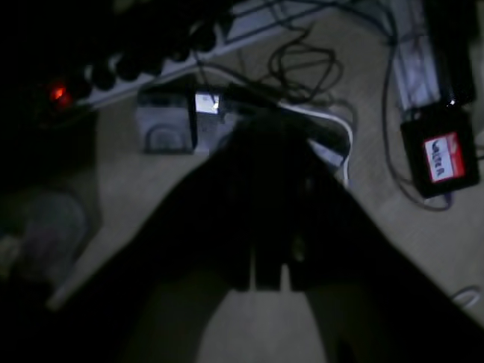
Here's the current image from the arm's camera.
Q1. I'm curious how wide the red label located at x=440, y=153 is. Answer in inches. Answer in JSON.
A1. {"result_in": 2.1}

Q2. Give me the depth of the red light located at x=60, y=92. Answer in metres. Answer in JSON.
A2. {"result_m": 0.610}

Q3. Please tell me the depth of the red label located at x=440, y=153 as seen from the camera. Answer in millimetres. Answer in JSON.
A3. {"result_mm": 630}

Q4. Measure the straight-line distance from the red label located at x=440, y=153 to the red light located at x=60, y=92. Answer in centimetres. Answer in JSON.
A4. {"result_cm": 58.8}

